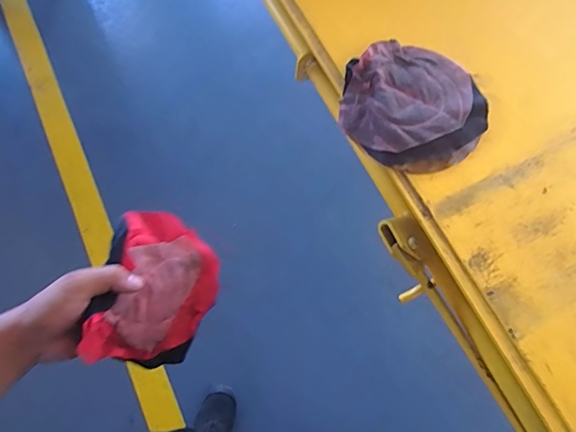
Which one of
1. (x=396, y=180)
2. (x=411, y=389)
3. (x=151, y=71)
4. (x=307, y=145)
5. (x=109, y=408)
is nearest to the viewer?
(x=396, y=180)

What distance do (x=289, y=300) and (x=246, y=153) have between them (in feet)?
2.556

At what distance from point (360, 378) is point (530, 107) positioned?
112.9 centimetres

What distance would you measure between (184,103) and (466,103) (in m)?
1.729

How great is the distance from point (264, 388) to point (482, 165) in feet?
3.747

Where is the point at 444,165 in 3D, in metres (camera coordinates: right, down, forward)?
(0.172, -0.056, 0.478)

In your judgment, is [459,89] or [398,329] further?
[398,329]

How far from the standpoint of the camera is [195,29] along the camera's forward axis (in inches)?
77.59

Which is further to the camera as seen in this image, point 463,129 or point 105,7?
point 105,7

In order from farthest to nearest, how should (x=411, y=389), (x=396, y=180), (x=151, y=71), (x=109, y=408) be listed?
1. (x=151, y=71)
2. (x=411, y=389)
3. (x=109, y=408)
4. (x=396, y=180)

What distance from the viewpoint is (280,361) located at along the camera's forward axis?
1.421 metres

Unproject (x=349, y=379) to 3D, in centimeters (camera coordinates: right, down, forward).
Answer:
(20.0, 53.2, 142.1)

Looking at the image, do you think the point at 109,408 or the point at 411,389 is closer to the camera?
the point at 109,408

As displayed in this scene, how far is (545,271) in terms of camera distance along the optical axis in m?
0.443

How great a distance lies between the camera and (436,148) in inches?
18.81

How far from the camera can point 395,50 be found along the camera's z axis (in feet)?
1.693

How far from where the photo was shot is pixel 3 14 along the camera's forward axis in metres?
1.894

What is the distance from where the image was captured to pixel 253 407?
4.544 feet

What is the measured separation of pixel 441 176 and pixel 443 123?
0.202 ft

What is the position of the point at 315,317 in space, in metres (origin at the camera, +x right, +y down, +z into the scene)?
(0.090, 0.337, 1.442)

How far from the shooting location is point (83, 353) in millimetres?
410

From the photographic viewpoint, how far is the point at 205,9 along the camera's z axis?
1.968 metres

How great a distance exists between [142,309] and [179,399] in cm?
106.2
